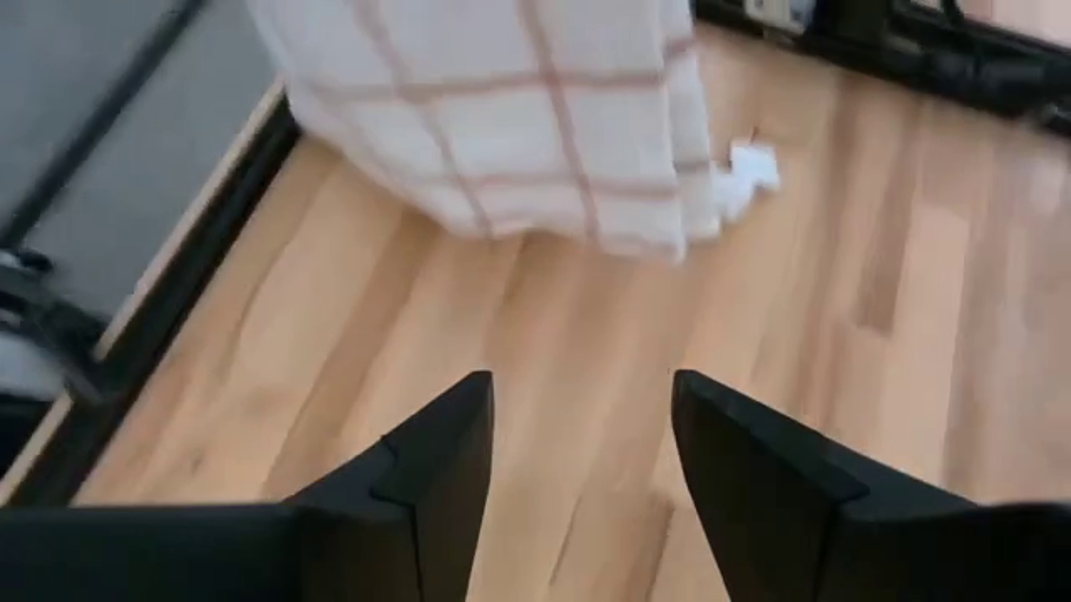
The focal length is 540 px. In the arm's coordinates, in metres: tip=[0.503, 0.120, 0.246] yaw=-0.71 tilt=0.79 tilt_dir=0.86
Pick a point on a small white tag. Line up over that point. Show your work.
Small white tag: pixel (748, 168)
Going straight down, the gripper lands at: (557, 506)
Offset right in the image ≈ 0.139 m
Offset up in the image ≈ 0.228 m
Image right, in the arm's axes = (cos(yaw), sin(yaw)) = (cos(-0.71), sin(-0.71)) = (0.758, -0.652)
Image up, in the arm's axes = (-sin(yaw), cos(yaw)) = (0.652, 0.758)
Move = offset right · image right + offset up · image up = 0.139 · (0.758, -0.652) + 0.228 · (0.652, 0.758) = (0.254, 0.082) m
Target = tip + move = (0.503, 0.120) + (0.254, 0.082) = (0.757, 0.202) m
Distance to move = √(0.254² + 0.082²) = 0.267 m
Lined up before moving (within 0.02 m)? 0.267 ≥ 0.02, so no
